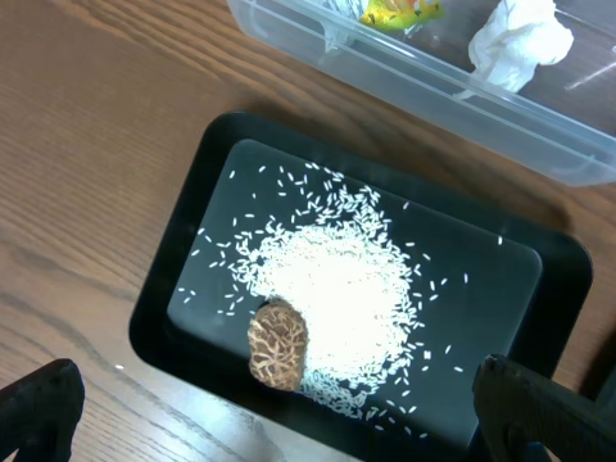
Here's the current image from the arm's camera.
[request] Find the distance between pixel (x=7, y=221) and the rice at (x=334, y=289). Report lengths in inches. Round it.
[reply] 11 inches.
[request] Pixel (x=481, y=111) or pixel (x=7, y=221): which one is farther away from the camera?
[reply] Pixel (x=7, y=221).
[request] I need to know which of pixel (x=261, y=55) and pixel (x=348, y=28) is farther from the camera.
[reply] Pixel (x=261, y=55).
[request] Estimate depth: the rice at (x=334, y=289). Report lengths in inches. Round it.
[reply] 12 inches.
[request] Estimate how far from the lens pixel (x=430, y=352) is. Report lengths in inches. Round it.
[reply] 12 inches.
[request] How far away does pixel (x=91, y=122) sit from the point where this was shot, in inches? Round it.
[reply] 13 inches.
[request] Distance of pixel (x=258, y=297) from the lens, in inches? Round it.
[reply] 12 inches.
